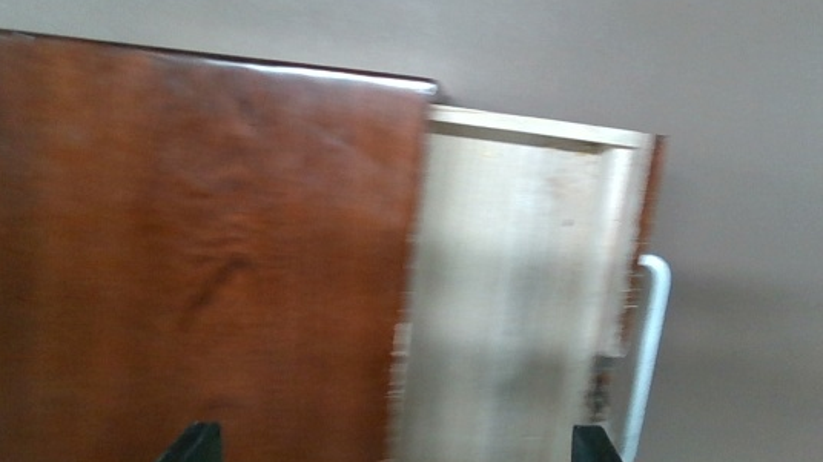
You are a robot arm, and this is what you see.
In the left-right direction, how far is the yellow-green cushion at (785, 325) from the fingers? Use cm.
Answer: not in view
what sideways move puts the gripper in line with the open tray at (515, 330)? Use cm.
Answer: right: 6.9
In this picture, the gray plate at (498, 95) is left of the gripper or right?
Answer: not in the image
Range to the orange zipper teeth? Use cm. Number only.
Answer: not in the image
